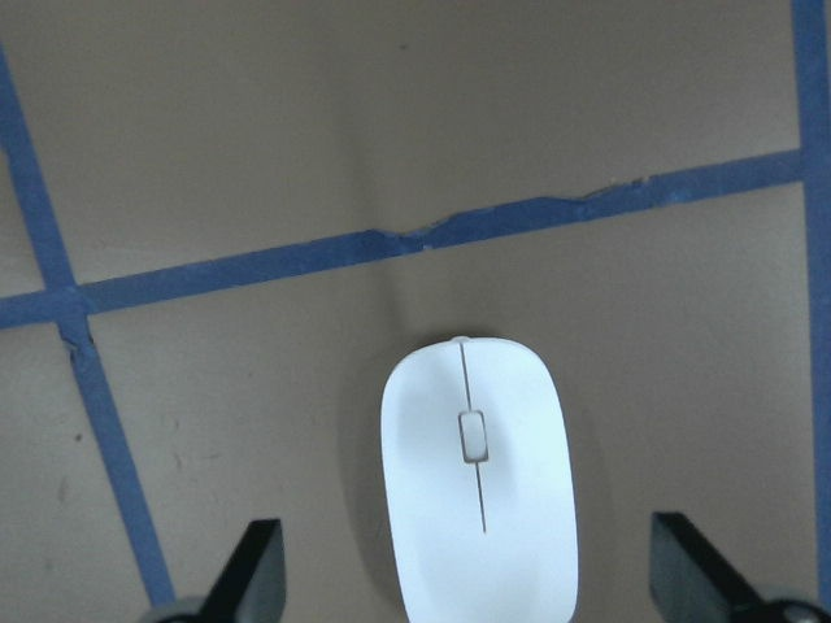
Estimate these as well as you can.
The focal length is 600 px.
the white mouse offset above or below gripper aim (wrist camera) = Up by 1.5 cm
the white mouse along-axis offset from fingertips = 2.4 cm
